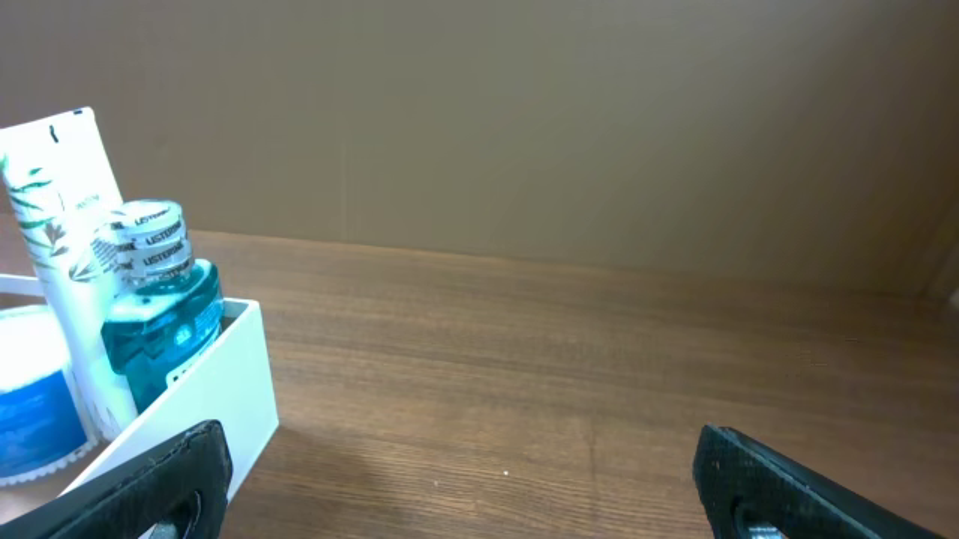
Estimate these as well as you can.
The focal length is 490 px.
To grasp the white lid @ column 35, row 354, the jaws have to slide left.
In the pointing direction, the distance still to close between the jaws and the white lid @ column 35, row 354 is 158mm.
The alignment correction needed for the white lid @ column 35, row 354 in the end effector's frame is 254mm left and 89mm down.
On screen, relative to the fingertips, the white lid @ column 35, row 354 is higher.
